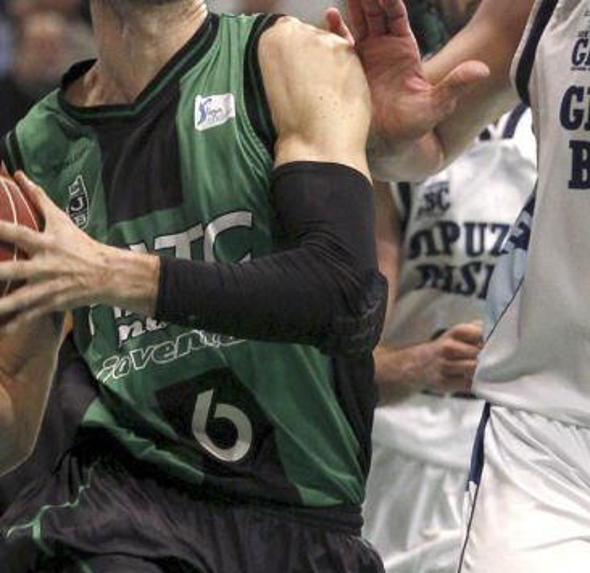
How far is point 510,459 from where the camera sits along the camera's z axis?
13.1ft

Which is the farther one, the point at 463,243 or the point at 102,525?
the point at 463,243

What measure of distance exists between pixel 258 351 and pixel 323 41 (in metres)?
0.56

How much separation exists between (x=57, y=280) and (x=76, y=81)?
0.92m

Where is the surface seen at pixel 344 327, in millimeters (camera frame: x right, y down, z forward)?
(78, 65, 3585)

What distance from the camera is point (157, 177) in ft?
12.7

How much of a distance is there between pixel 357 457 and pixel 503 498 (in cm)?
27

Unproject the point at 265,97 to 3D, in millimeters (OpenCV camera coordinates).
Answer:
(-51, -326, 3892)

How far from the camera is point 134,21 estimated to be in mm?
4007

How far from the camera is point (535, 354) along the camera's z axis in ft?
13.2

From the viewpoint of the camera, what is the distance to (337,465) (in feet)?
12.6

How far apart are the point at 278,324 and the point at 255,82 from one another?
0.58 meters

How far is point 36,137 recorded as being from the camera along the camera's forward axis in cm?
409

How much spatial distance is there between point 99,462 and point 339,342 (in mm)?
512

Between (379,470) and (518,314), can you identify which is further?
(379,470)

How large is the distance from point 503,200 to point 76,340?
5.30 ft

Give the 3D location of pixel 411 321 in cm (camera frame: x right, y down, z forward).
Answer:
(28, 8, 537)

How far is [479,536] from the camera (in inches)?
154

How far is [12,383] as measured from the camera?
404cm

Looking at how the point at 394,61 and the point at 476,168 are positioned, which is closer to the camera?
the point at 394,61

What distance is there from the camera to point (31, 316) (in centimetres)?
338
